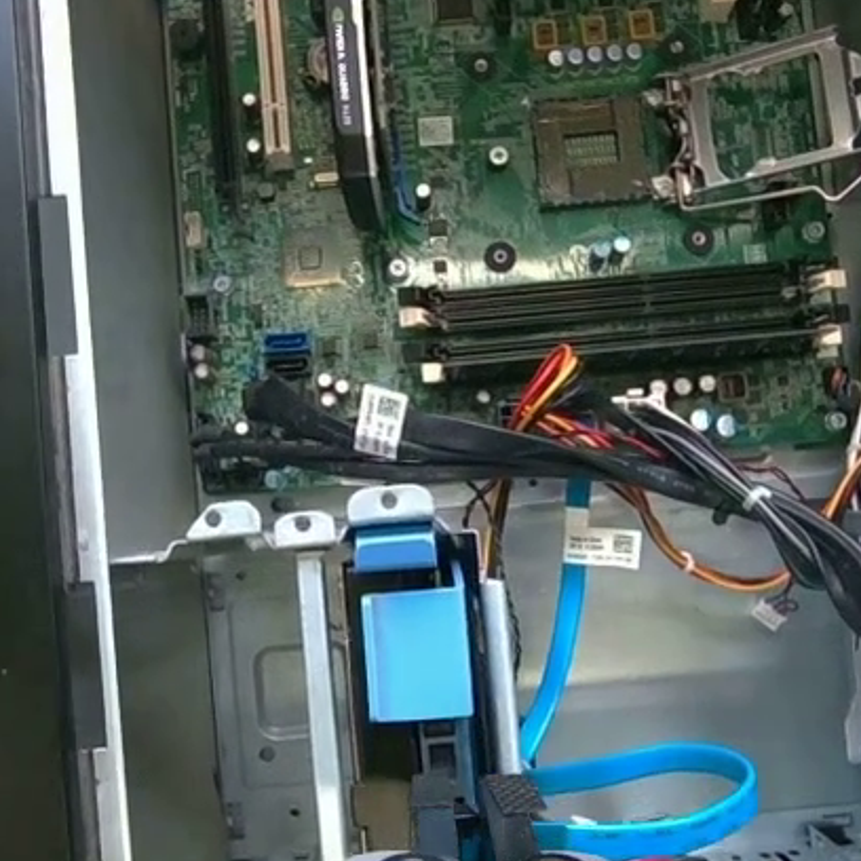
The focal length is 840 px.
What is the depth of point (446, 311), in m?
0.305
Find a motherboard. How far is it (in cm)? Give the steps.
Pixel: (587, 186)
Edges: (180, 212), (826, 212)
Span in pixels = 826 - 180 = 646 px
Real span ≈ 24.3 cm
Distance = focal length * real span / span in pixels = 840 * 24.3 / 646 = 31.6 cm
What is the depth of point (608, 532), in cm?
26.8
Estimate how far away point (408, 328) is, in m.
0.299
